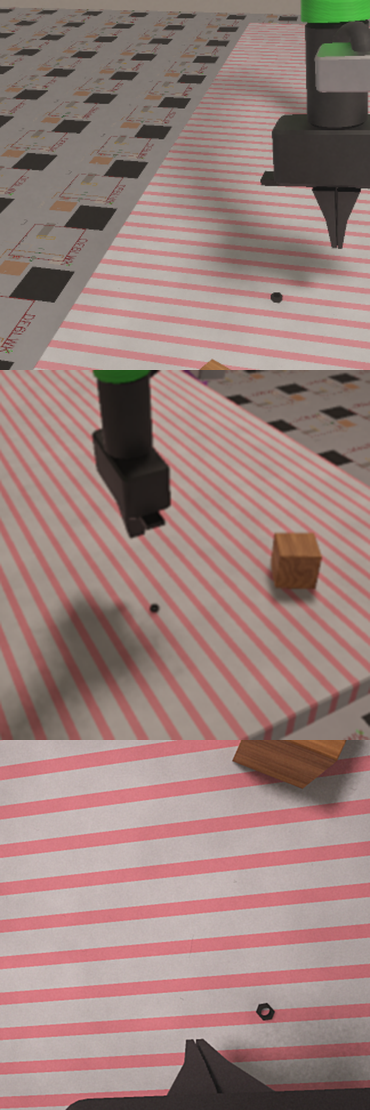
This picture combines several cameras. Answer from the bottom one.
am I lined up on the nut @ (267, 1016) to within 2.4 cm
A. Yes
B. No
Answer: B
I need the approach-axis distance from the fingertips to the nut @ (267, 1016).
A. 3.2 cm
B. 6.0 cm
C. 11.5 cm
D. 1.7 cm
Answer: B
